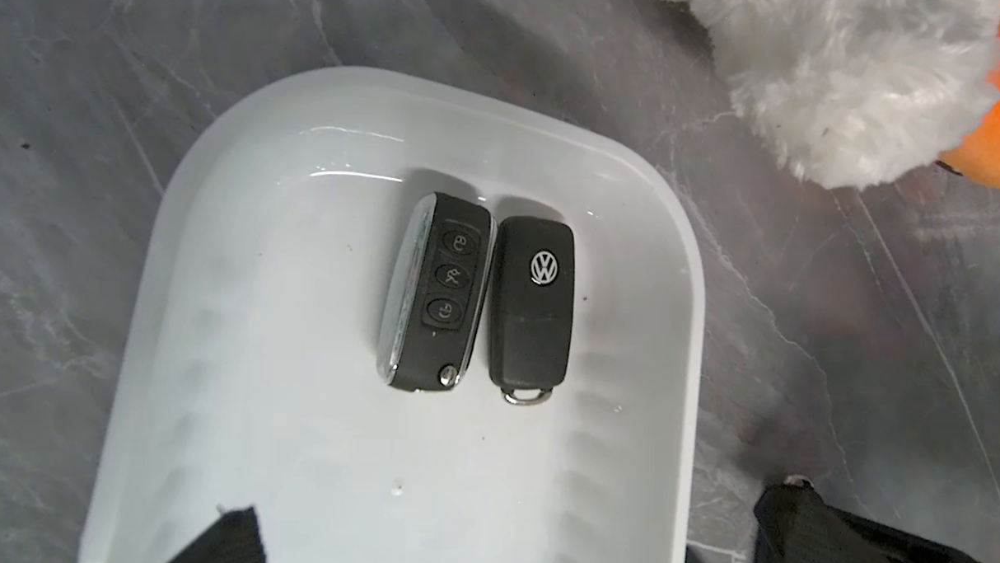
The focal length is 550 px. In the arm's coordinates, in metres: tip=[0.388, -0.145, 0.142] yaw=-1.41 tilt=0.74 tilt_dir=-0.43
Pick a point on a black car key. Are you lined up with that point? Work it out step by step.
Black car key: at (533, 257)
Where the gripper would land if lowered straight down: (387, 409)
Gap right in the picture ≈ 0.050 m
Gap up in the picture ≈ 0.054 m
Picture right, in the arm's axes = (cos(yaw), sin(yaw)) = (cos(-1.41), sin(-1.41)) = (0.160, -0.987)
Picture up, in the arm's axes = (-sin(yaw), cos(yaw)) = (0.987, 0.160)
Move = gap right × picture right + gap up × picture up = 0.050 × (0.160, -0.987) + 0.054 × (0.987, 0.160) = (0.061, -0.041) m
Goal = tip + move = (0.388, -0.145) + (0.061, -0.041) = (0.449, -0.186) m
Distance to move = √(0.061² + (-0.041)²) = 0.073 m
Lined up (within 0.02 m)? 0.073 ≥ 0.02, so no
